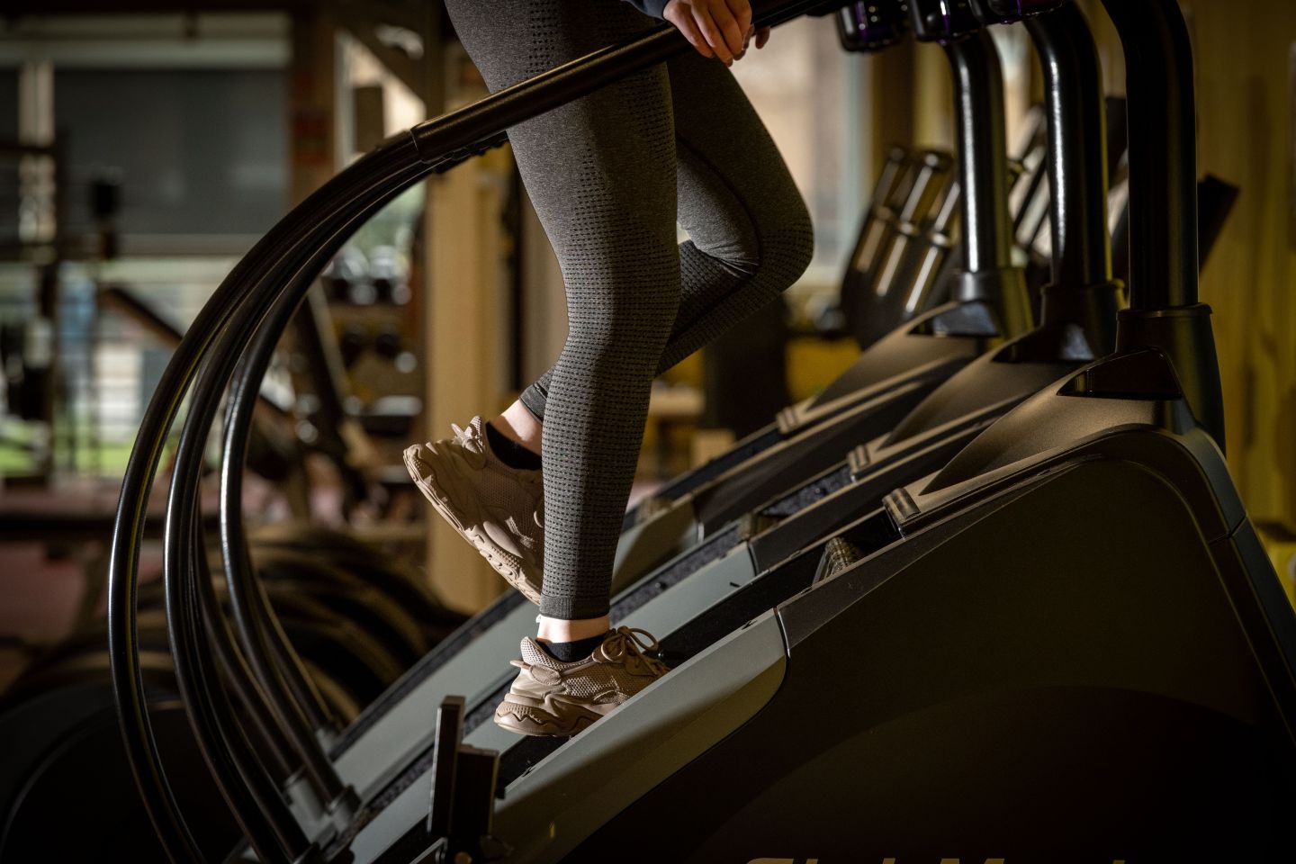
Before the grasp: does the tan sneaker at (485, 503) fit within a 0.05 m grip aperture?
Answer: No.
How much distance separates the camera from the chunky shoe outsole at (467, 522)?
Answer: 2.13 m.
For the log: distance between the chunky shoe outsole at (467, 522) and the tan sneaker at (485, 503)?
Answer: 0.03 m.
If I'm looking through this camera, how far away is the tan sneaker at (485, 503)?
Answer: 2.15 m.
